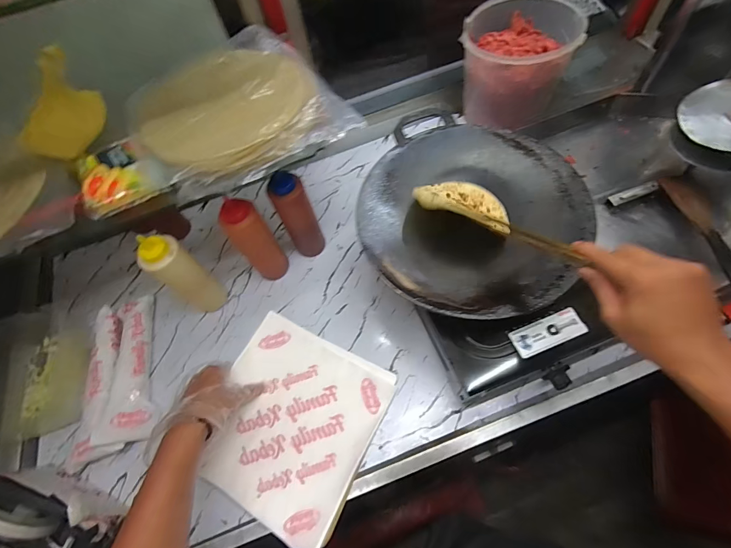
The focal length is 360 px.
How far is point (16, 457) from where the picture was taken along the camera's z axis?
571 millimetres

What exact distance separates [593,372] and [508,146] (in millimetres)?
374

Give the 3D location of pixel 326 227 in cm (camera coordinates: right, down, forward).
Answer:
(-8.0, -9.4, 71.7)

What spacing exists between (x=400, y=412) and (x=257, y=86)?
498mm

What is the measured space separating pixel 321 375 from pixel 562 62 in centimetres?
67.7

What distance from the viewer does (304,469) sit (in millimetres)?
522

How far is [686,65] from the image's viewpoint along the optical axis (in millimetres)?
780

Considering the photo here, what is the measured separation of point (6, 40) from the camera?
478mm

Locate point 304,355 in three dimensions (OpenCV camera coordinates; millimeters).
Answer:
(-103, 138, 601)

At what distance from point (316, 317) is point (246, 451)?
0.233 meters

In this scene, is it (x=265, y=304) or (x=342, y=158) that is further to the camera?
(x=342, y=158)

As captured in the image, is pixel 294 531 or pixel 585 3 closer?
pixel 294 531

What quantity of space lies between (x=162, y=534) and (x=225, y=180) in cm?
40.1

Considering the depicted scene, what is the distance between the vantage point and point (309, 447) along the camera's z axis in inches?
21.04

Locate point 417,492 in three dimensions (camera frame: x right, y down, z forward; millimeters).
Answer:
(133, 568, 925)

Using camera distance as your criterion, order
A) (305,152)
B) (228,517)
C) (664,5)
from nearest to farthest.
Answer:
1. (305,152)
2. (228,517)
3. (664,5)

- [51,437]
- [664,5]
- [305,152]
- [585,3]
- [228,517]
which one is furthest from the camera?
[585,3]

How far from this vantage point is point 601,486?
1.498 m

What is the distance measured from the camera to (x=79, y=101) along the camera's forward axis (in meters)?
0.486

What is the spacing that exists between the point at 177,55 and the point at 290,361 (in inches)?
20.57

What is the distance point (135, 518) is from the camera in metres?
0.383

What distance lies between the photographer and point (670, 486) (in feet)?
4.394

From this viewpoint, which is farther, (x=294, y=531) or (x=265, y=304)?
(x=265, y=304)
